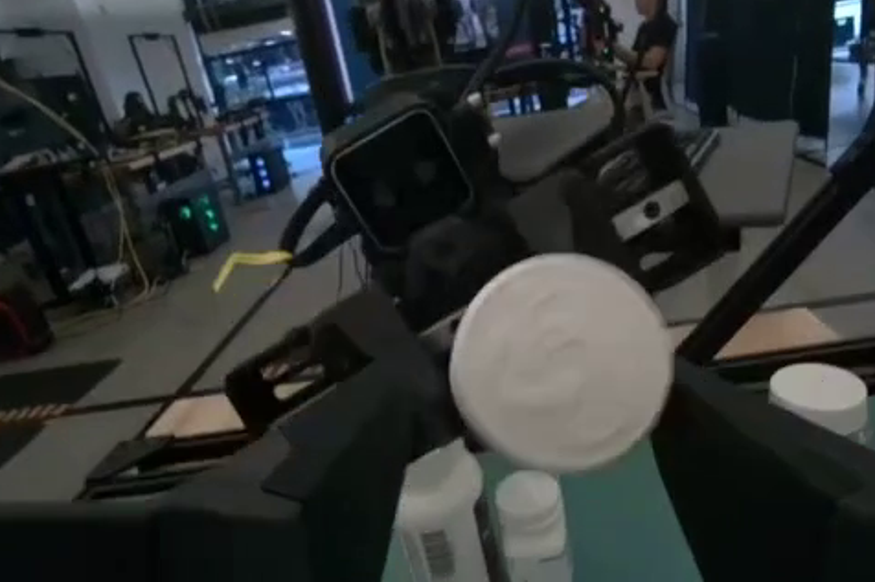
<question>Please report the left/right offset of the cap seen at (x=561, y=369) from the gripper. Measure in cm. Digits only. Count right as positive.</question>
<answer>+0.4</answer>
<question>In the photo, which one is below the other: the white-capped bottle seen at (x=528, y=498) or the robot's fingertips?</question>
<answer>the white-capped bottle seen at (x=528, y=498)</answer>
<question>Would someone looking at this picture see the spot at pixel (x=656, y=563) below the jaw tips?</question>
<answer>yes</answer>
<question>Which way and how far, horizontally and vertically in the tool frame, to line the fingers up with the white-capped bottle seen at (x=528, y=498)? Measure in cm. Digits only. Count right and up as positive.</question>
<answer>+2.1, -18.5</answer>
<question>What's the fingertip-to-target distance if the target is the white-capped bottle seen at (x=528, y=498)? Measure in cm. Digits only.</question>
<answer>26.4</answer>
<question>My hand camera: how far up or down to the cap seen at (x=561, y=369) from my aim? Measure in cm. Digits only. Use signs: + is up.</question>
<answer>+1.0</answer>
